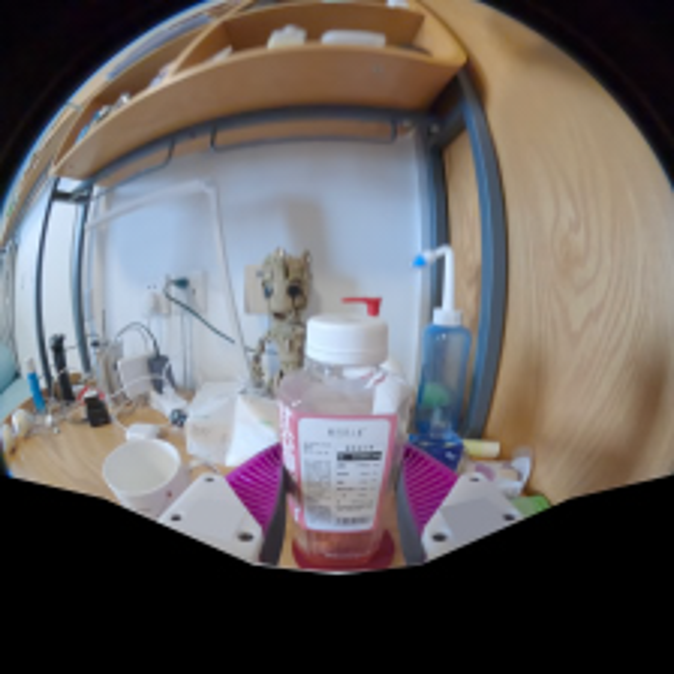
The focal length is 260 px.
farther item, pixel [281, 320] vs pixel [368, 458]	pixel [281, 320]
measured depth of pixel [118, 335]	45.5 cm
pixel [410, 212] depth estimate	44.1 cm
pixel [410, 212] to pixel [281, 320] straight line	31.8 cm
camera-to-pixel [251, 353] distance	44.2 cm
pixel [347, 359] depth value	10.7 cm
